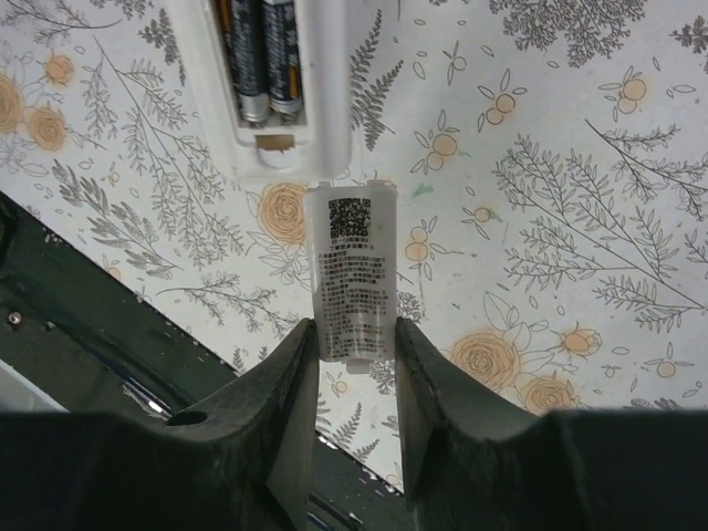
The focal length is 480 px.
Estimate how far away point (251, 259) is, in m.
0.30
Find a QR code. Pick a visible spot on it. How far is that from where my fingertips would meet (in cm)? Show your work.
Where the fingertips would meet: pixel (357, 330), depth ≈ 14.9 cm
QR code: pixel (350, 210), depth ≈ 12.6 cm
Forward = object depth - fingertip depth = 12.6 - 14.9 = -2.3 cm
Right of the fingertips ≈ -0.2 cm
Down from the fingertips ≈ -3.4 cm
Total distance = sqrt(forward^2 + right^2 + down^2) = sqrt((-2.3)^2 + (-0.2)^2 + (-3.4)^2) = 4.1 cm
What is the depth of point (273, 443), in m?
0.07
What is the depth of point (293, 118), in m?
0.15
